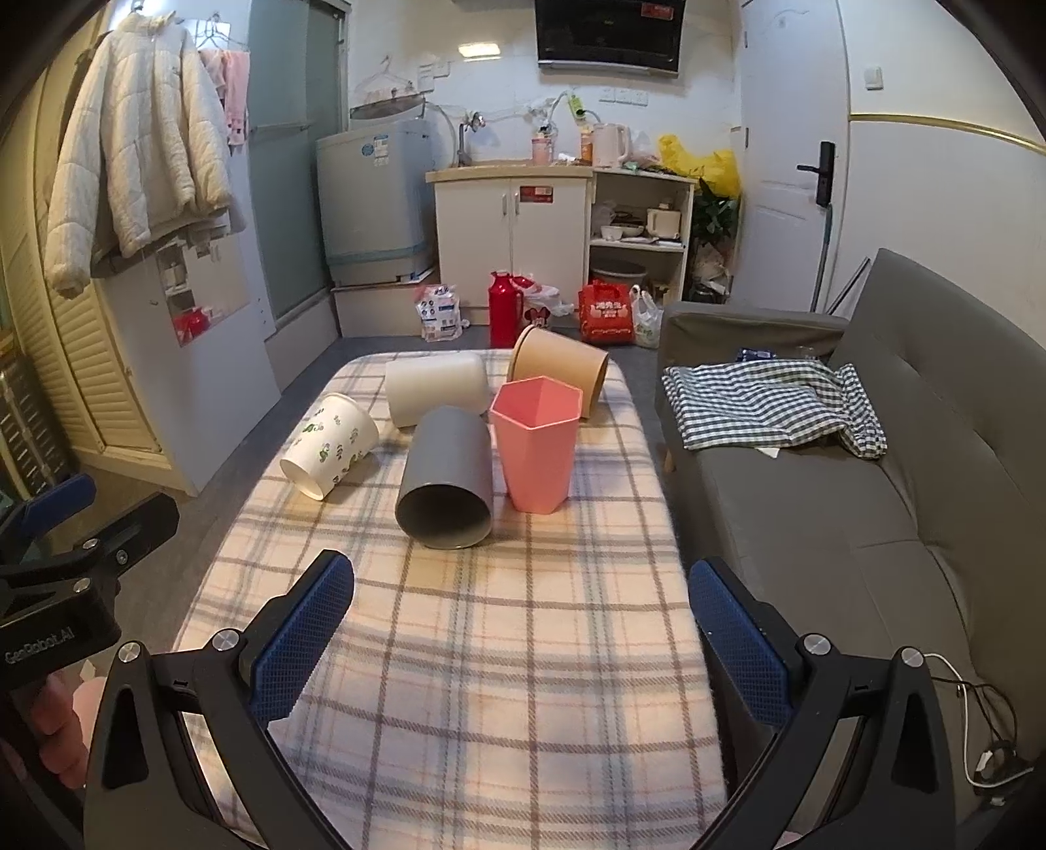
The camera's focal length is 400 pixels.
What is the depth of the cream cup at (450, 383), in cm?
40.0
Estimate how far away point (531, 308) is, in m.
1.648
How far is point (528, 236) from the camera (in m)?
1.678
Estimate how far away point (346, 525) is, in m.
0.316
